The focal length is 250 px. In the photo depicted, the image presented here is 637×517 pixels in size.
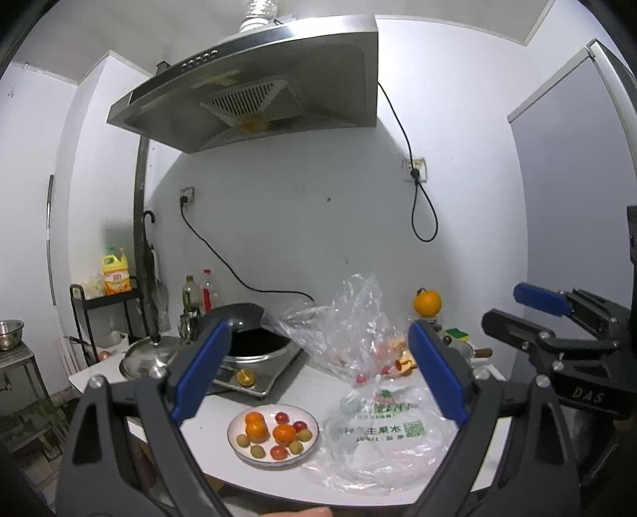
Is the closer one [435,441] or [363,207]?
[435,441]

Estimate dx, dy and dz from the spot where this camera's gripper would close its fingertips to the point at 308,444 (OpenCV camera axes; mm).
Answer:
(-16, 317, 226)

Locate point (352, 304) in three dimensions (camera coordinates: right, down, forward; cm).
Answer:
(9.2, 12.4, 62.6)

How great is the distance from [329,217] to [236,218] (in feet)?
1.289

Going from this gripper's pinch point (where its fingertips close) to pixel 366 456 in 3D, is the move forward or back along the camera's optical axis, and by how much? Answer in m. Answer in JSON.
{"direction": "forward", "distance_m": 0.193}

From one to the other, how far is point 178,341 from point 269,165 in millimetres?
766

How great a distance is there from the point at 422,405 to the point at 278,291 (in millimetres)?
659

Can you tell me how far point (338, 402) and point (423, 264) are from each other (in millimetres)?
590

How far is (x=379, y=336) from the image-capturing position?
24.62 inches

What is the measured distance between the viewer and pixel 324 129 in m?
0.893

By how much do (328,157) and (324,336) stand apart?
659mm

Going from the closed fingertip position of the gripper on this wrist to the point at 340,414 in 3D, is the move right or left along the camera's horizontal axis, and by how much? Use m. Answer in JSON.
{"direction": "right", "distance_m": 0.050}

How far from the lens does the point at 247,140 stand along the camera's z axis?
96.0cm

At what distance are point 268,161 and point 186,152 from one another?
45.8cm

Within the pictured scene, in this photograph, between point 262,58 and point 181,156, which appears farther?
point 181,156

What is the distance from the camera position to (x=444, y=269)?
83.3cm

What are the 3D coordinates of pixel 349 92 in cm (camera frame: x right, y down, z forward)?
(10.0, -51.0, 62.8)

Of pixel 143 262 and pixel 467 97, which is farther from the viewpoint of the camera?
pixel 143 262

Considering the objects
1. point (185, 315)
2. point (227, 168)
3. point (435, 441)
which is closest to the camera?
point (435, 441)

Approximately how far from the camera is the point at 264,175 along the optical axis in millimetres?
951

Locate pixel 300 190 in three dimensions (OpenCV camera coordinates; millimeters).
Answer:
(-66, -259, 925)

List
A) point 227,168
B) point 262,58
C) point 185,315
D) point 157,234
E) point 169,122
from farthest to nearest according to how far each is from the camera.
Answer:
point 157,234
point 227,168
point 185,315
point 169,122
point 262,58

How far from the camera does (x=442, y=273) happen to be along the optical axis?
835 millimetres

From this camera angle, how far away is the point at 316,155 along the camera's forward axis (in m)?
0.905

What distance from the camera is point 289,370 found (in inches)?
26.85

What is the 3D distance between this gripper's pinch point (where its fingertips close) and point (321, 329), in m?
0.499

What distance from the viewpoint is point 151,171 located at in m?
1.086
